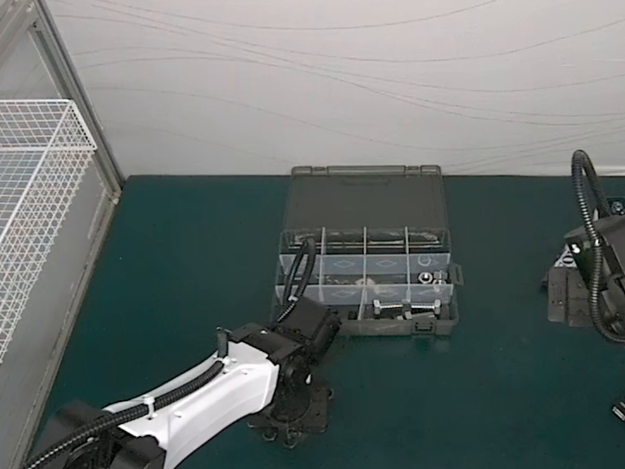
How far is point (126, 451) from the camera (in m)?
0.449
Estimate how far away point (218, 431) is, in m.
0.562
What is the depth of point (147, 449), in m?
0.453
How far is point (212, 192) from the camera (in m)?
1.253
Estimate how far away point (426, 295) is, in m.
1.041
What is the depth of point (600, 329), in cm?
57.6
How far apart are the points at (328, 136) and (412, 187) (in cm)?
19.8
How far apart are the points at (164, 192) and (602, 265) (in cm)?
92.0
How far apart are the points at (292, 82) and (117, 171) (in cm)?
42.8
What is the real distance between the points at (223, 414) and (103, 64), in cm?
76.4
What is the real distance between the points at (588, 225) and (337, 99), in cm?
65.8
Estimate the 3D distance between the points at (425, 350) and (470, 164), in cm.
41.5
